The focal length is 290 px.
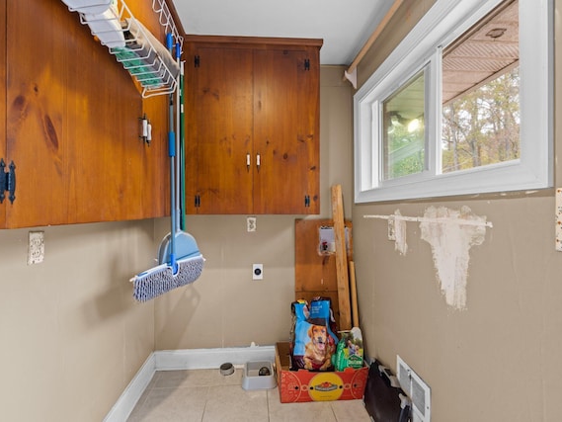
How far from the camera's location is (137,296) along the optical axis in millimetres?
1183

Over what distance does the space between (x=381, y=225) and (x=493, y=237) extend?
0.80 m

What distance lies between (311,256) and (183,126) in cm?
126

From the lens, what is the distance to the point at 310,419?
60.9 inches

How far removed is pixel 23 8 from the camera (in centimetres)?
61

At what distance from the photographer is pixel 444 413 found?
1104mm

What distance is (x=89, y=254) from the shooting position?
127 cm

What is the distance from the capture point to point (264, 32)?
174cm

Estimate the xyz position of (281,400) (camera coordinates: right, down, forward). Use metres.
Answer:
(0.00, 1.11, 1.67)

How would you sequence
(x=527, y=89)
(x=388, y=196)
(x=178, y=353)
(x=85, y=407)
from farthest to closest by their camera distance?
(x=178, y=353), (x=388, y=196), (x=85, y=407), (x=527, y=89)

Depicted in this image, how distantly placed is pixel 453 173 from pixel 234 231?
1.46 m

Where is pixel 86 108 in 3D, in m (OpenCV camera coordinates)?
(-0.59, -0.31, 0.85)

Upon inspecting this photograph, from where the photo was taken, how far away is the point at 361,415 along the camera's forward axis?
5.19 ft

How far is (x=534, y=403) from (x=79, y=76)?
153 cm

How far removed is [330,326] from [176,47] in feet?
6.24

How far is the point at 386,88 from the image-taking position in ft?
5.88

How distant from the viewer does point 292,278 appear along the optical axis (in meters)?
2.15

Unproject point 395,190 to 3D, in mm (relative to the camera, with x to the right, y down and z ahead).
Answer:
(607, -111, 1536)

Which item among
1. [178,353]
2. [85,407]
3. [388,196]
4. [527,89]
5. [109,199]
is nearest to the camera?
[527,89]

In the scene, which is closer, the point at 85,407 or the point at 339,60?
the point at 85,407

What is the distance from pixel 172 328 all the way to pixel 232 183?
117 cm

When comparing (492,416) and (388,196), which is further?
(388,196)

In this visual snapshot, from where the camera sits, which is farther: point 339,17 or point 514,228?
point 339,17
